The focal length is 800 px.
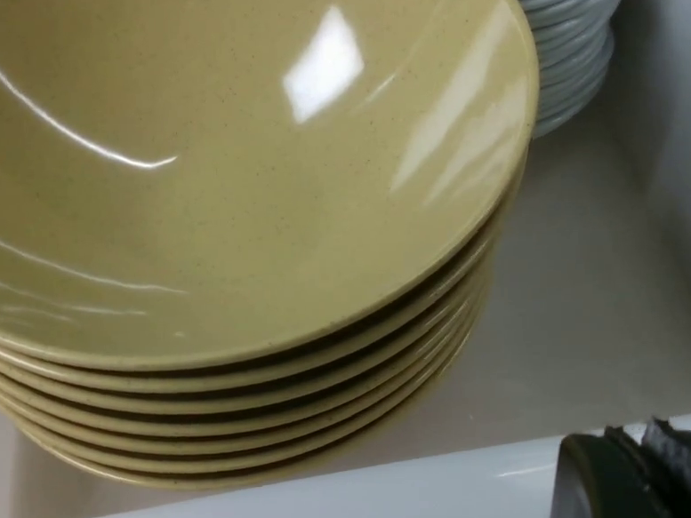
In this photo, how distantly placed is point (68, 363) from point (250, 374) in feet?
0.173

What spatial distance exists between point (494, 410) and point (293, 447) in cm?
14.1

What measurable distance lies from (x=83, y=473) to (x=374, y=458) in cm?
13.4

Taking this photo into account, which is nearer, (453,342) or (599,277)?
(453,342)

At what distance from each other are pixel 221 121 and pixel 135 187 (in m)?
0.048

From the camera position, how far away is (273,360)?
22.8cm

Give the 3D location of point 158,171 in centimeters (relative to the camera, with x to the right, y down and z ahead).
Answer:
(-8.3, -3.9, 35.7)

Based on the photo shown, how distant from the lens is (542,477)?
21.1 cm

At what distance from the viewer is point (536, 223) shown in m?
0.436

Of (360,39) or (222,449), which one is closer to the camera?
(222,449)

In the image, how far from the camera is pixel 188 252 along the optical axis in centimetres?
34.2

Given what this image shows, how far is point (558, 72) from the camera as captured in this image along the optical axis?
393mm

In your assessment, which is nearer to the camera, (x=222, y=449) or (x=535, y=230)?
(x=222, y=449)

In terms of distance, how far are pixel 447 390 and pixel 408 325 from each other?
5.73 inches

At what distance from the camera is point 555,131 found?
0.470m

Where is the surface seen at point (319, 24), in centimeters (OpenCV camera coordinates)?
(-1.1, -10.0, 34.7)

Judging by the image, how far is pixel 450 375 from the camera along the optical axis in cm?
38.7

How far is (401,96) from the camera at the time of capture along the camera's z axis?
1.091ft

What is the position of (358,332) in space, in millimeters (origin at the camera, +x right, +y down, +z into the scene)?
(4, 21, 228)

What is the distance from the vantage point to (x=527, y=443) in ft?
0.713

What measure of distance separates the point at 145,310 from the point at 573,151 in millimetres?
265
